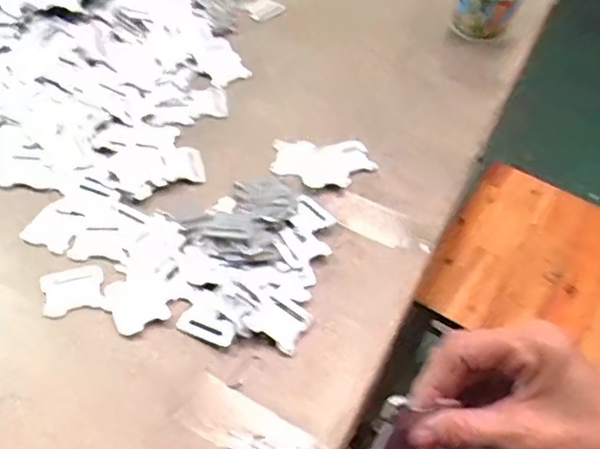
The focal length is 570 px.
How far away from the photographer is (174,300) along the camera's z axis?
0.526 metres

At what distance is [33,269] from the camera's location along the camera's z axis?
1.776 ft

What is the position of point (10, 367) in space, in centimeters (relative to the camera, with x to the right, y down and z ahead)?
(-25.0, 12.3, 48.6)

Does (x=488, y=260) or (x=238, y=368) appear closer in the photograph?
(x=238, y=368)

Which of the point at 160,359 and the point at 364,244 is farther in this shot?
the point at 364,244

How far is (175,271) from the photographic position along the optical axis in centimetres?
53.8

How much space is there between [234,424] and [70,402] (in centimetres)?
13.8

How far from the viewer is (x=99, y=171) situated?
1.985 ft

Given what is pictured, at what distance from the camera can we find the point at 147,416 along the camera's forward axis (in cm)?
46.6

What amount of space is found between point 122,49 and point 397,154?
359 mm

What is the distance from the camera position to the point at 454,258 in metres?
0.772

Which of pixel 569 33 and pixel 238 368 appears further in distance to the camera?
pixel 569 33

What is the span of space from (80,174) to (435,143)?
1.303ft

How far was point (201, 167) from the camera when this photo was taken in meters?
0.624

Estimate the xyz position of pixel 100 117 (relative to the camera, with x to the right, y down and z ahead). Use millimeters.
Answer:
(-226, -122, 642)

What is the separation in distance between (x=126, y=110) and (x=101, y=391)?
0.331m

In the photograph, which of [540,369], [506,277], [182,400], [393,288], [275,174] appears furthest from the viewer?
[506,277]

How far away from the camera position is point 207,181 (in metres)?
0.616

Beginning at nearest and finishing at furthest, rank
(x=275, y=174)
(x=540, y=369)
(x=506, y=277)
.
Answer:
1. (x=540, y=369)
2. (x=275, y=174)
3. (x=506, y=277)

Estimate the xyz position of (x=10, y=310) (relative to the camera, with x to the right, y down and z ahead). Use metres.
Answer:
(-0.265, 0.079, 0.516)

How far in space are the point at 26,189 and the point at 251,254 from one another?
25.5 cm

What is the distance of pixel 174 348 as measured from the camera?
0.502 meters

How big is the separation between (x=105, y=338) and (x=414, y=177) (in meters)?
0.367
